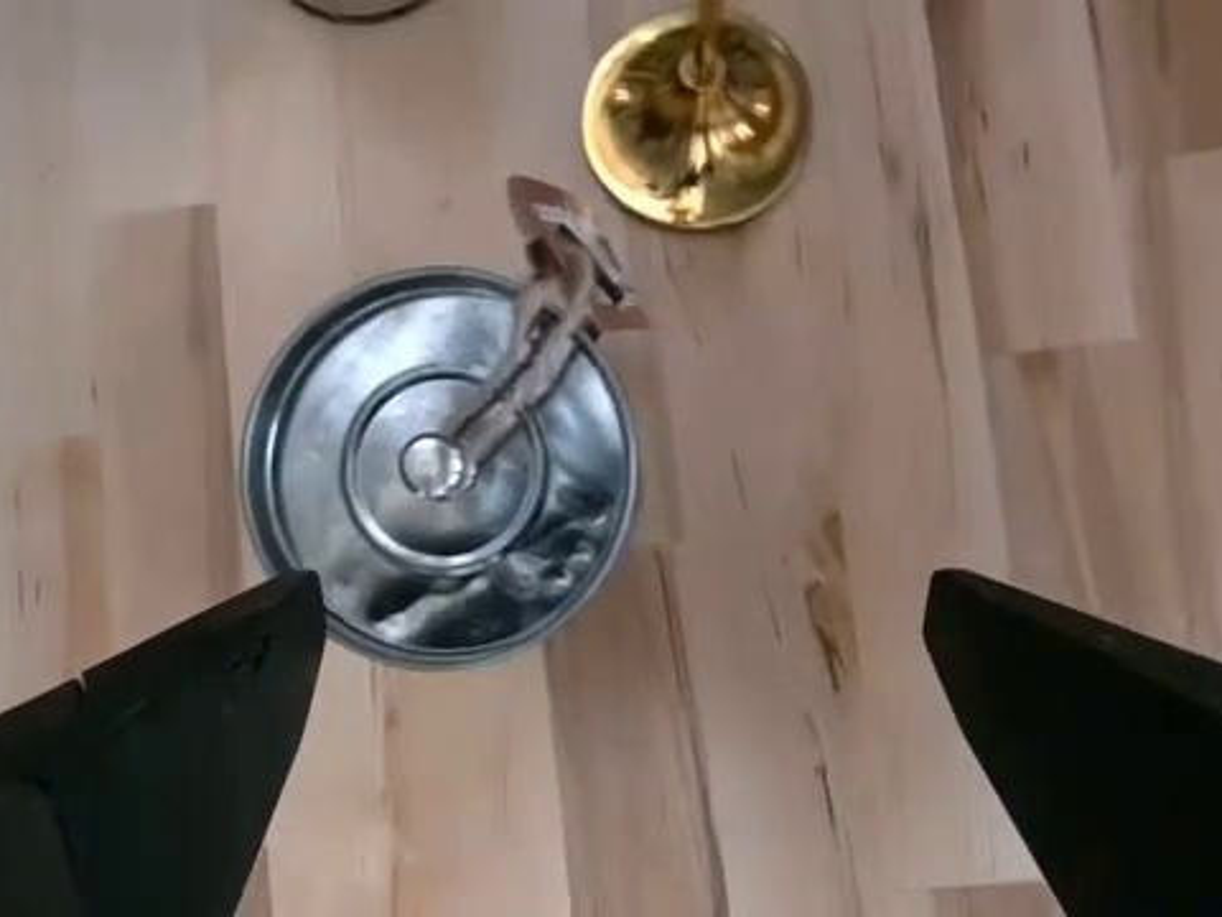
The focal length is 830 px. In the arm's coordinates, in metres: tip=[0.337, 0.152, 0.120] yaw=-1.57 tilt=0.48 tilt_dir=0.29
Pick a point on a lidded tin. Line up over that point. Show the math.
Lidded tin: at (441, 469)
Going straight down, the gripper lands at: (667, 569)
Gap right in the image ≈ -0.039 m
Gap up in the image ≈ 0.021 m
Image right, in the arm's axes = (cos(yaw), sin(yaw)) = (cos(-1.57), sin(-1.57)) = (0.001, -1.000)
Image up, in the arm's axes = (-sin(yaw), cos(yaw)) = (1.000, 0.001)
Move = gap right × image right + gap up × image up = -0.039 × (0.001, -1.000) + 0.021 × (1.000, 0.001) = (0.021, 0.039) m
Target = tip + move = (0.337, 0.152) + (0.021, 0.039) = (0.358, 0.191) m
Distance to move = √(0.021² + 0.039²) = 0.044 m
Lined up already (within 0.02 m)? 0.044 ≥ 0.02, so no
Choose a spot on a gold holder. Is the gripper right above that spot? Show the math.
Gold holder: at (696, 115)
Going straight down, the gripper lands at: (667, 569)
Gap right in the image ≈ 0.010 m
Gap up in the image ≈ 0.129 m
Image right, in the arm's axes = (cos(yaw), sin(yaw)) = (cos(-1.57), sin(-1.57)) = (0.001, -1.000)
Image up, in the arm's axes = (-sin(yaw), cos(yaw)) = (1.000, 0.001)
Move = gap right × image right + gap up × image up = 0.010 × (0.001, -1.000) + 0.129 × (1.000, 0.001) = (0.129, -0.010) m
Target = tip + move = (0.337, 0.152) + (0.129, -0.010) = (0.466, 0.142) m
Distance to move = √(0.129² + (-0.010)²) = 0.129 m
Lined up (within 0.02 m)? 0.129 ≥ 0.02, so no
